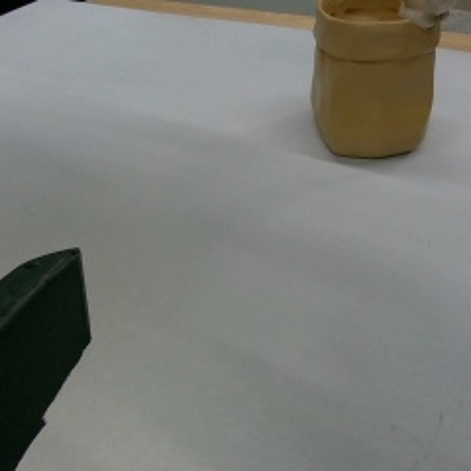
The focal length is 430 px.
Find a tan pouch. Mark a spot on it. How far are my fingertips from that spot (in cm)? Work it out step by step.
Where the fingertips would meet: pixel (278, 260), depth ≈ 11.2 cm
Tan pouch: pixel (375, 50), depth ≈ 21.4 cm
Forward = object depth - fingertip depth = 21.4 - 11.2 = 10.2 cm
Right of the fingertips ≈ 5.7 cm
Down from the fingertips ≈ -10.0 cm
Distance = √(forward² + right² + down²) = √(10.2² + 5.7² + (-10.0)²) = 15.4 cm
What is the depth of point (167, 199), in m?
0.247
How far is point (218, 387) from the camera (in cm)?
16.3
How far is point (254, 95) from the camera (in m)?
0.329
